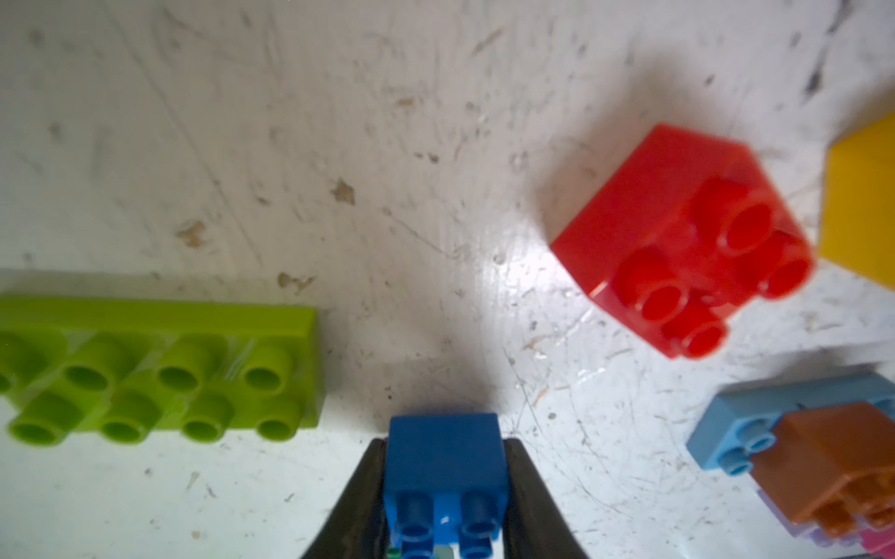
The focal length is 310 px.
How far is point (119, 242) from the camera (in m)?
0.062
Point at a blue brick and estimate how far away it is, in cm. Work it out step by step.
Position in the image: (445, 492)
Edges: (383, 486), (509, 486)
Apparent size = 509 − 383 = 126 px
Physical size ≈ 3.0 cm
Depth = focal length × physical size ÷ apparent size = 310 × 3.0 ÷ 126 = 7.4 cm
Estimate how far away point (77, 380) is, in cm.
6.1
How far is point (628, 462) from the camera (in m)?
0.131
